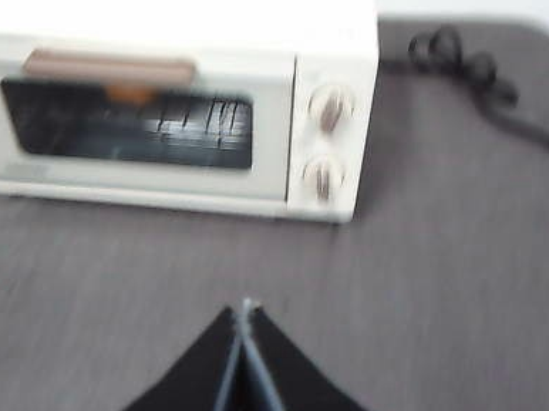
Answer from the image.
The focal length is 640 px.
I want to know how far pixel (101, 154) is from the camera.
23.7 inches

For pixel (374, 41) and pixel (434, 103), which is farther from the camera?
pixel (434, 103)

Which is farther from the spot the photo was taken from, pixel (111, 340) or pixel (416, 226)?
pixel (416, 226)

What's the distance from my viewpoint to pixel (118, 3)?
21.3 inches

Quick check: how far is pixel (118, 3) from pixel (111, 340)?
11.3 inches

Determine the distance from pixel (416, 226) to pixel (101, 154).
12.6 inches

